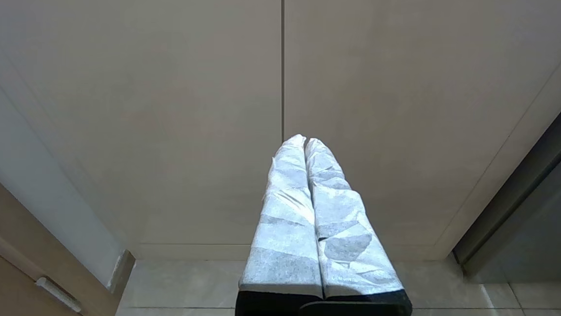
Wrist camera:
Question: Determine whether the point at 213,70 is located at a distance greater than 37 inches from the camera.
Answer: nope

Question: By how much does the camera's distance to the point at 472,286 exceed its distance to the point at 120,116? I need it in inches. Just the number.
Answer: 15.2

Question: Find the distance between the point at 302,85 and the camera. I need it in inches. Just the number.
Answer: 21.1

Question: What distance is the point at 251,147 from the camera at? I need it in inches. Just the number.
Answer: 25.2

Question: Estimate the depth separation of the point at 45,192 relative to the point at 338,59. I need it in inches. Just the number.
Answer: 5.0

